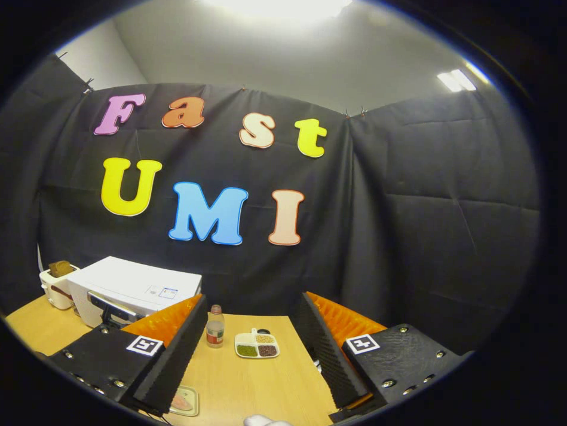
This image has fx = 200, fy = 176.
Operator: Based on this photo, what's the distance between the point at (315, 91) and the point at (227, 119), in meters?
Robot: approx 0.817 meters
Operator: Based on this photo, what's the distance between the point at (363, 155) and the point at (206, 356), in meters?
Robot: approx 1.287 meters
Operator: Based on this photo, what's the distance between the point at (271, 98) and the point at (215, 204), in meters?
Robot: approx 0.819 meters
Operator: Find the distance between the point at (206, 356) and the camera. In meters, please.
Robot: The point at (206, 356) sits about 0.417 meters away.
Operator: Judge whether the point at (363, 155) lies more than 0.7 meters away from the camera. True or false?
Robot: true
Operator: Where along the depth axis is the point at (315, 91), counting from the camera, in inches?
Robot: 47.5 inches.
